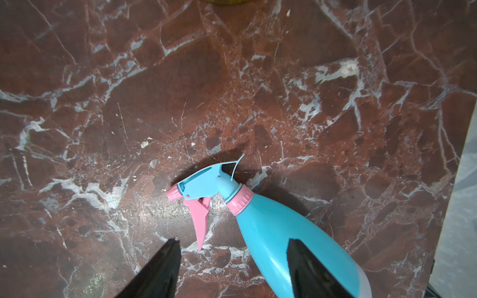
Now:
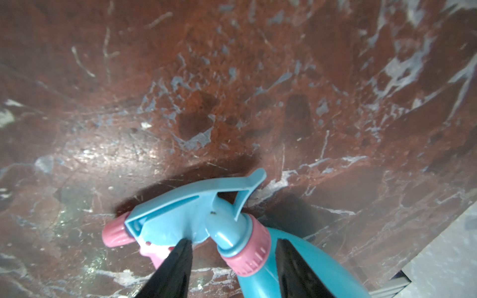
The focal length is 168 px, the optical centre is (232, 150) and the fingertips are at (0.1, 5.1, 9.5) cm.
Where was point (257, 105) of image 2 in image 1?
[239, 131]
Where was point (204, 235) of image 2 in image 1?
[215, 190]
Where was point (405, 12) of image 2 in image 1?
[297, 86]
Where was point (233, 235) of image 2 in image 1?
[229, 188]
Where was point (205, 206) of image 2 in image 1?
[215, 173]
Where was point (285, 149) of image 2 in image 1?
[260, 153]
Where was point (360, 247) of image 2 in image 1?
[353, 242]
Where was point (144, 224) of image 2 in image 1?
[186, 184]
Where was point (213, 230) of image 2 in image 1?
[219, 186]
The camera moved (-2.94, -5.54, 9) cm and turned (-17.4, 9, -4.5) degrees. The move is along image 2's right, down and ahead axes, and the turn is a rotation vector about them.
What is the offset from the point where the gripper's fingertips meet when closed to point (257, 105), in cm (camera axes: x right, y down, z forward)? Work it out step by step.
Same point in image 1: (239, 131)
Lens distortion: small
Without the rotation = (239, 131) rotated by (17.4, -9, 4.5) degrees = (216, 75)
Parallax in x = 216 − 257 = -41 px
Pixels from centre = 216 − 232 = -16 px
Depth = (focal length × move right − pixels from centre × move ahead) / parallax = (168 × (-2.94) − (-16) × 9) / (-41) = (-493.92 − (-144)) / (-41) = -349.92 / (-41) = 8.5 cm
Right of the camera ≈ 1.2 cm
Down from the camera ≈ -2.1 cm
Offset = (right, down, depth) − fingertips = (1.2, -2.1, 8.5) − (0.1, 5.1, 9.5) = (1.1, -7.2, -1.0) cm
Is that point where the fingertips would close? no
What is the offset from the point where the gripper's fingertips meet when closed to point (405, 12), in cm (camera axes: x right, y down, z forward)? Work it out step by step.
Same point in image 1: (297, 86)
Lens distortion: small
Without the rotation = (297, 86) rotated by (17.4, -9, 4.5) degrees = (284, 29)
Parallax in x = 284 − 405 = -121 px
Pixels from centre = 284 − 232 = 52 px
Depth = (focal length × move right − pixels from centre × move ahead) / parallax = (168 × (-2.94) − 52 × 9) / (-121) = (-493.92 − 468) / (-121) = -961.92 / (-121) = 7.9 cm
Right of the camera ≈ 8.1 cm
Down from the camera ≈ -6.1 cm
Offset = (right, down, depth) − fingertips = (8.1, -6.1, 7.9) − (0.1, 5.1, 9.5) = (8.0, -11.2, -1.6) cm
Is that point where the fingertips would close? no
